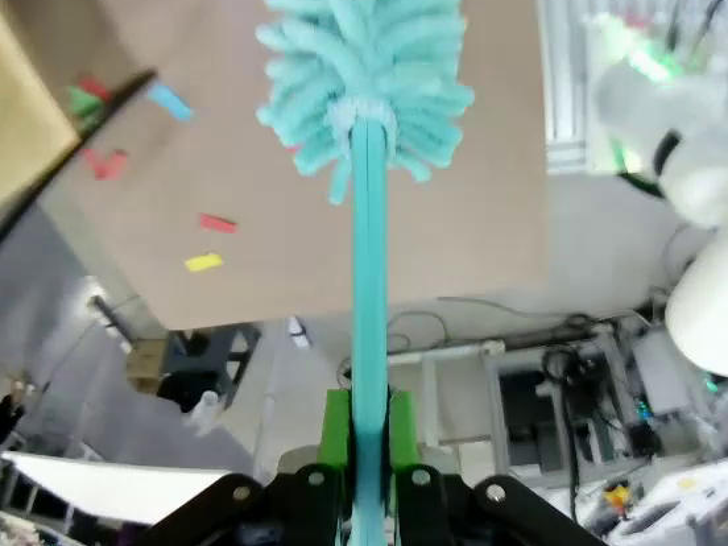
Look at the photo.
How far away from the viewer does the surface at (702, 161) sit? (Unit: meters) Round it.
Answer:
0.37
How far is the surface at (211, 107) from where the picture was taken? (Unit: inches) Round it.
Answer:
19
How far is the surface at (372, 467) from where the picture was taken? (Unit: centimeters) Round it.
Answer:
13
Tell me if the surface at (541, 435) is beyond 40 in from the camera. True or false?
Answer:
true
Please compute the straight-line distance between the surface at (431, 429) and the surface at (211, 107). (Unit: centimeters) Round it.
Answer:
172
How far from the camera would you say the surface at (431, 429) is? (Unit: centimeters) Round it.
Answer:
192
